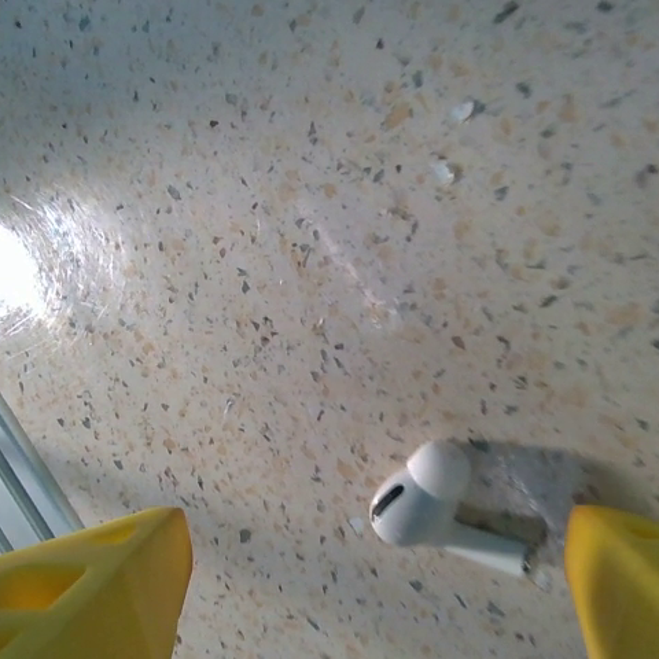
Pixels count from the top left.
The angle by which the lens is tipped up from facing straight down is 33°.
